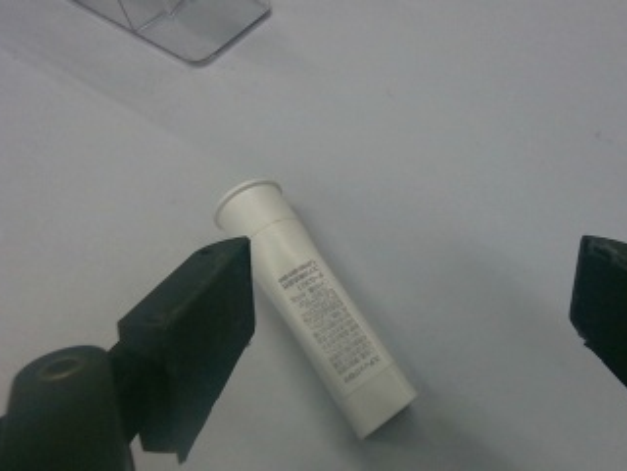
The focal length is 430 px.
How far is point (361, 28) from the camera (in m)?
0.226
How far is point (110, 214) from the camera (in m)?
0.164
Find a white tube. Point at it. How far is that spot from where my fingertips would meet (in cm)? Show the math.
Where the fingertips would meet: pixel (407, 259), depth ≈ 11.2 cm
White tube: pixel (316, 316), depth ≈ 12.7 cm
Ahead = object depth - fingertip depth = 12.7 - 11.2 = 1.5 cm
Right of the fingertips ≈ -2.6 cm
Down from the fingertips ≈ 1.8 cm
Straight-line distance = √(ahead² + right² + down²) = √(1.5² + (-2.6)² + 1.8²) = 3.5 cm
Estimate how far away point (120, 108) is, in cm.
19.0
